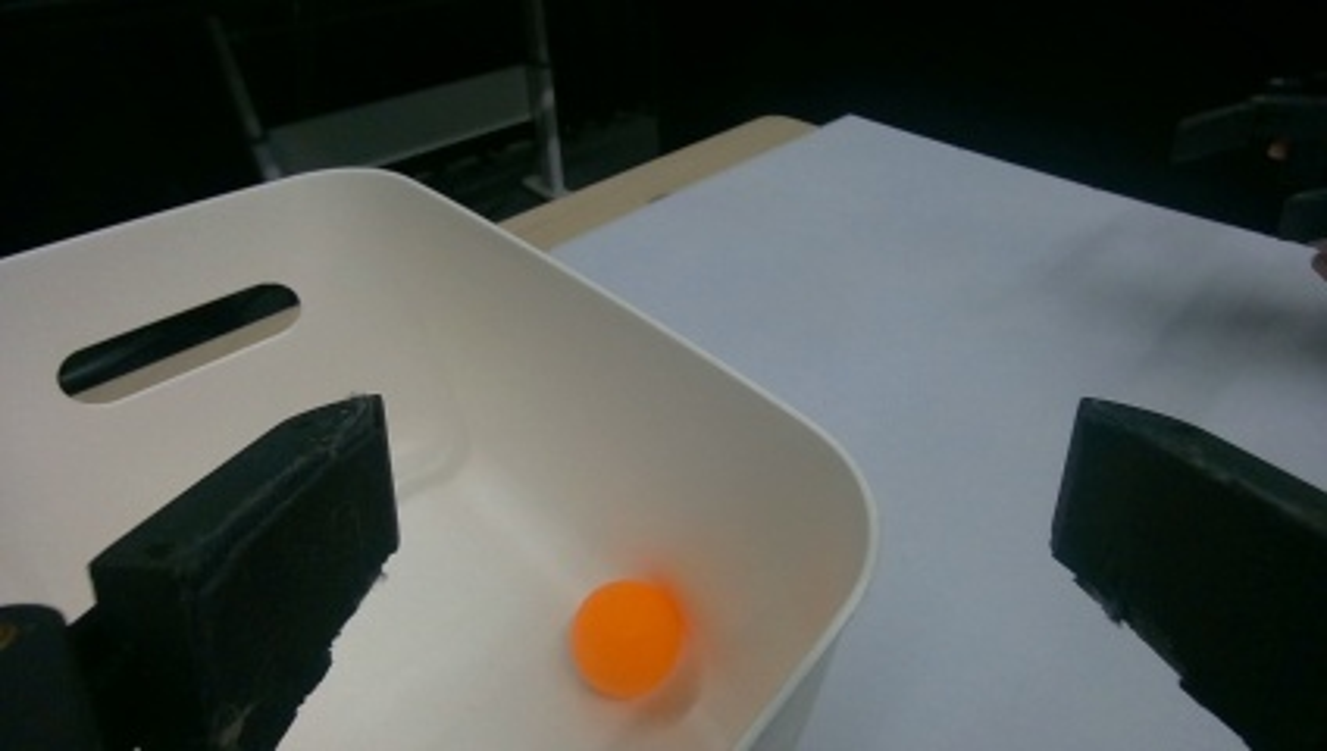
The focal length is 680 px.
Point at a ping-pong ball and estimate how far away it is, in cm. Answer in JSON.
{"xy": [627, 630], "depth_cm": 24.5}
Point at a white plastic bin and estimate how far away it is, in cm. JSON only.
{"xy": [602, 461], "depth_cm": 24.8}
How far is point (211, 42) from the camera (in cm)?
133.2
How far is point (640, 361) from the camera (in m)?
0.201
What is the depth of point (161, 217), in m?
0.241
